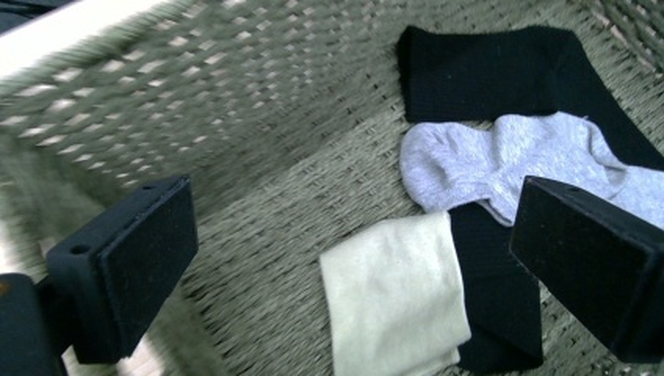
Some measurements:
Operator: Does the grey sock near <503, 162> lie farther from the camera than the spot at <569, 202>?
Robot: Yep
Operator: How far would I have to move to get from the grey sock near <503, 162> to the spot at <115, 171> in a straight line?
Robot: 23.0 cm
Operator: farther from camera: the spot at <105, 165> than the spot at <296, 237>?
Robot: Nope
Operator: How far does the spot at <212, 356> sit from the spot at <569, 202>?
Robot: 18.5 cm
